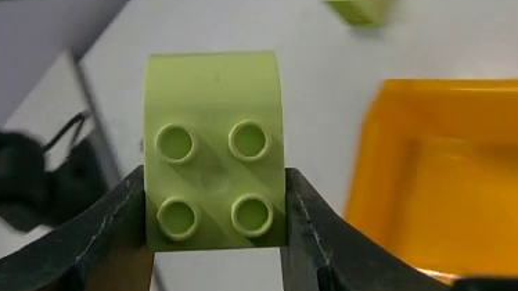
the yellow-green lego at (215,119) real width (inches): 1.2
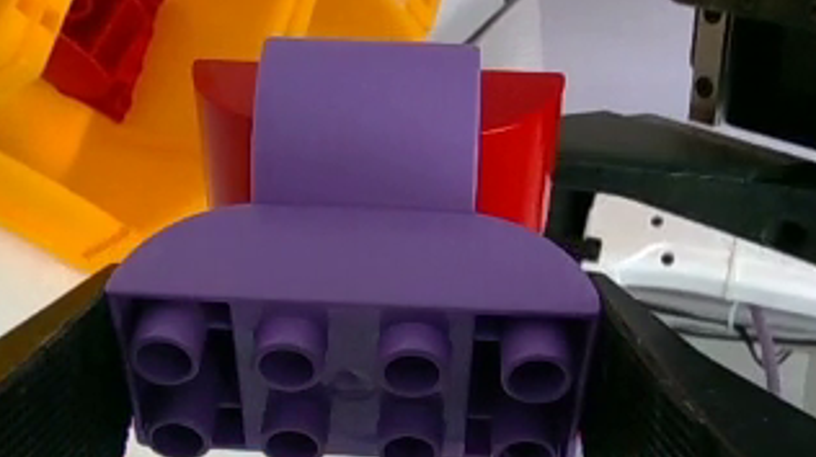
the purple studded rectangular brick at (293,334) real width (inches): 1.3
